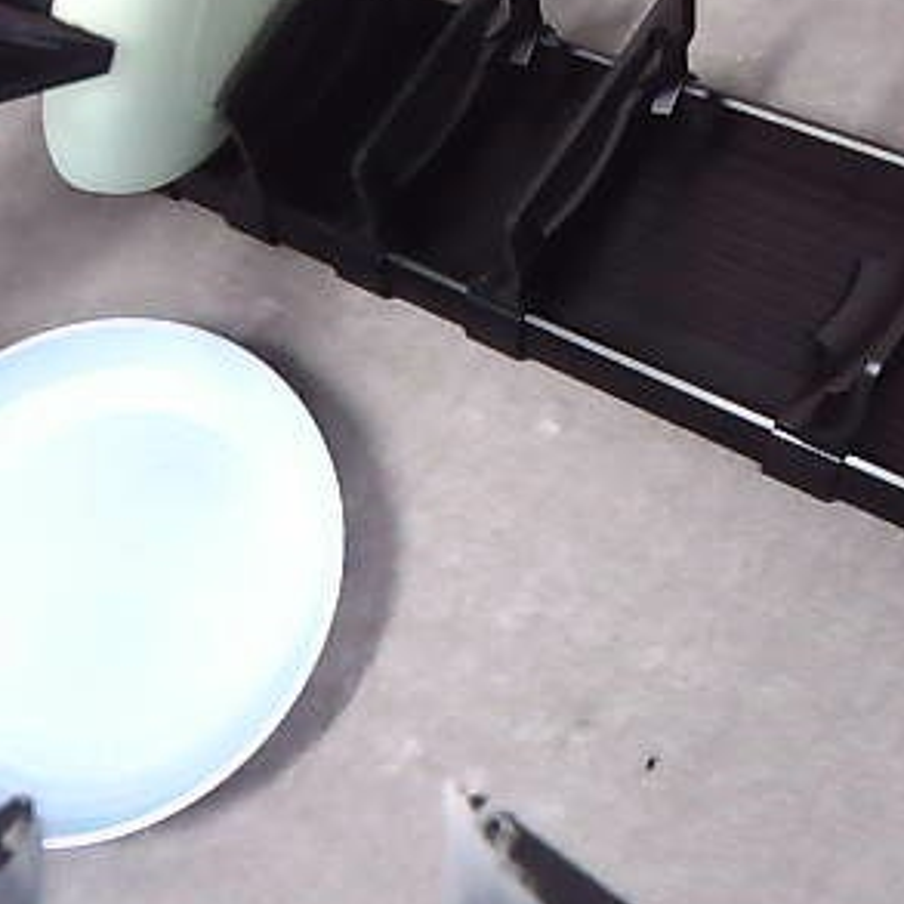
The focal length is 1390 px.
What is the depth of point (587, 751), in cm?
44.0
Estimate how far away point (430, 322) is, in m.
0.52
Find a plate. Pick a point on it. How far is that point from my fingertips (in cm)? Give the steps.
Where the fingertips would meet: pixel (267, 831), depth ≈ 13.4 cm
Plate: pixel (81, 597), depth ≈ 51.3 cm
Forward = object depth − fingertip depth = 51.3 − 13.4 = 37.9 cm
Right of the fingertips ≈ -6.9 cm
Down from the fingertips ≈ -1.3 cm
Total distance = √(forward² + right² + down²) = √(37.9² + (-6.9)² + (-1.3)²) = 38.5 cm
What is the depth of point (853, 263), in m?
0.46
